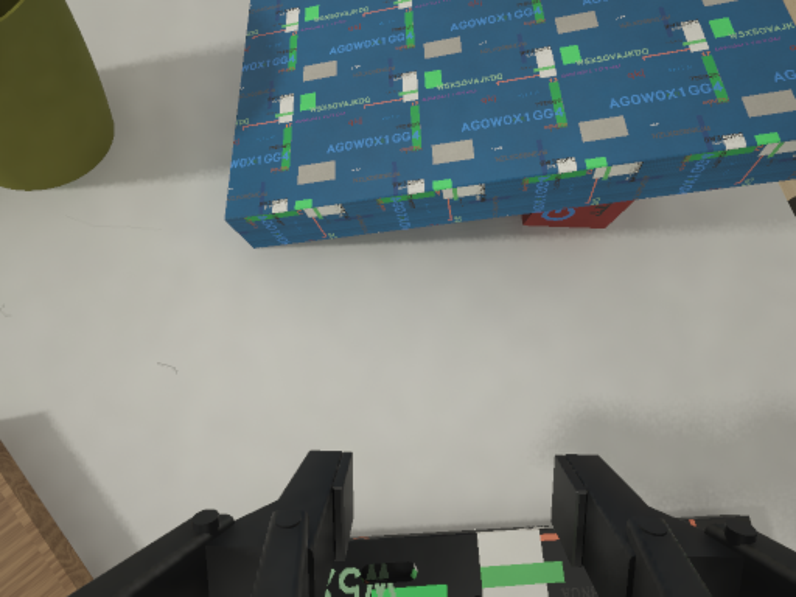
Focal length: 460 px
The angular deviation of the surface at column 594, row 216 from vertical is 0°.
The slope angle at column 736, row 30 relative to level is 18°.
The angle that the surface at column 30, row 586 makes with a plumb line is 90°.
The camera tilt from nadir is 23°.
